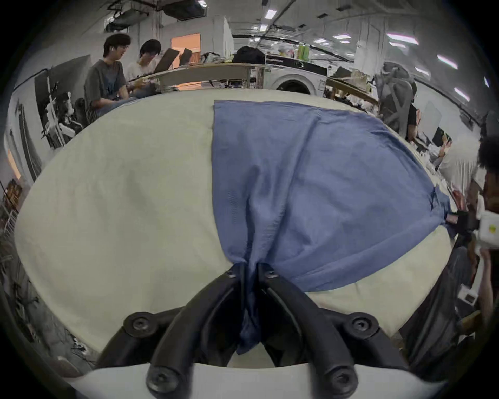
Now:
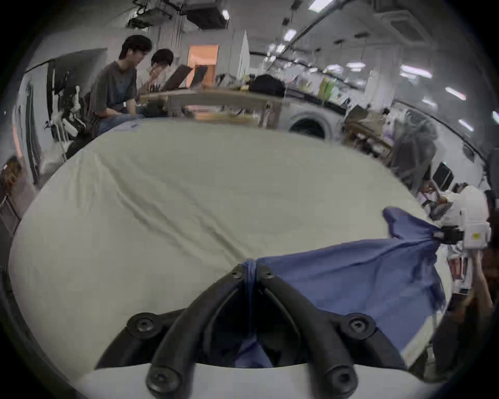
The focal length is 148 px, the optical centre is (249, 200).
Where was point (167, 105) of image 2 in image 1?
[160, 87]
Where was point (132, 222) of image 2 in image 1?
[137, 130]
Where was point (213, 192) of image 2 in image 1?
[202, 110]
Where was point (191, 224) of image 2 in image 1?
[184, 121]
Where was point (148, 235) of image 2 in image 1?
[149, 131]
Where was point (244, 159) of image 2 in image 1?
[229, 99]
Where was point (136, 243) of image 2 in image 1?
[139, 136]
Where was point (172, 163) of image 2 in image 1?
[169, 107]
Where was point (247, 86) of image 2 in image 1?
[230, 60]
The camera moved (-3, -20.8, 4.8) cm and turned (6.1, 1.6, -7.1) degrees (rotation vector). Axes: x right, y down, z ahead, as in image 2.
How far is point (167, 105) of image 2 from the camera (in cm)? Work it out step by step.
Match in image 1: (160, 87)
Lens distortion: too large to triangulate
Estimated depth ≈ 90.9 cm
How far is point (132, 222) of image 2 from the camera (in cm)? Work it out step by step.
Match in image 1: (137, 130)
Lens distortion: too large to triangulate
Estimated depth ≈ 21.8 cm
